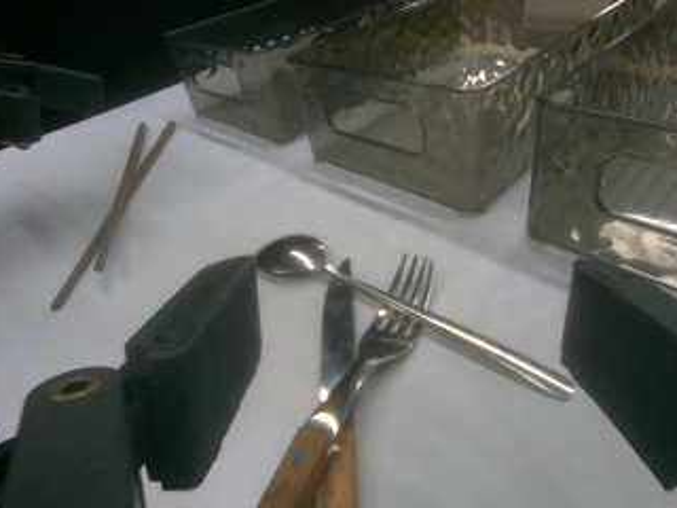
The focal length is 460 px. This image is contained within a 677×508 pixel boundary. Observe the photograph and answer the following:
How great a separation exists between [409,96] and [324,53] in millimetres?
114

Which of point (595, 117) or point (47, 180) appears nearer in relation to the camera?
point (595, 117)

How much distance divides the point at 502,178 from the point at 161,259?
0.698 feet

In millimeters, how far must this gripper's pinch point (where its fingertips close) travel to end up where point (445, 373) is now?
94

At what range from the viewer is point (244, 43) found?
1.594 feet

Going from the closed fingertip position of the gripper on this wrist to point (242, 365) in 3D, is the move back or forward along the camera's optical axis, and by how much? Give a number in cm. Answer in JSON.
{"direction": "back", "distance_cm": 2.4}

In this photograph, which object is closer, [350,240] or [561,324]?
[561,324]

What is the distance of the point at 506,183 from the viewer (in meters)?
0.276

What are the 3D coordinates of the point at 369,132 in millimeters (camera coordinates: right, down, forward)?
(20, -78, 292)

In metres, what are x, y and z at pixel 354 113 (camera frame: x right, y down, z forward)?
(0.011, -0.089, 0.291)

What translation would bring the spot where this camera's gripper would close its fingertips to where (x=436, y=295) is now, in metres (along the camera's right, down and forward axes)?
(0.033, 0.014, 0.115)

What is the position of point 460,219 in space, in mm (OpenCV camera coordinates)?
(73, -21, 269)

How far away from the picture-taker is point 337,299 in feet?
0.761

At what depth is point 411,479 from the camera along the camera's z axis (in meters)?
0.159

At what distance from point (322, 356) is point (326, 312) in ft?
0.089

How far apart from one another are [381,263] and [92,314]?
6.34 inches

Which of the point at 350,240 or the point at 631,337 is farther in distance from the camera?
the point at 350,240

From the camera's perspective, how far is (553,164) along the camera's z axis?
0.207 m

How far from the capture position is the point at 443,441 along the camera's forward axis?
16.8 centimetres

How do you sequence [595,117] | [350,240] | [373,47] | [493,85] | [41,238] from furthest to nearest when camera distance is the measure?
[373,47] → [41,238] → [350,240] → [493,85] → [595,117]

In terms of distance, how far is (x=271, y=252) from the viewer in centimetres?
27.3

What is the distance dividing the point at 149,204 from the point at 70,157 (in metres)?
0.150

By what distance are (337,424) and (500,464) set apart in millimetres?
59

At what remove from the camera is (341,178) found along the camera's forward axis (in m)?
0.330

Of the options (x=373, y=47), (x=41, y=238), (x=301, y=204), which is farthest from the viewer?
(x=373, y=47)

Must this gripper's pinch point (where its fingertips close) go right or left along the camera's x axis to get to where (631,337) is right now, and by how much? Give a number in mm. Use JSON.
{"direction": "right", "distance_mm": 33}

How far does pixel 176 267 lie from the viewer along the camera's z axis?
0.920 feet
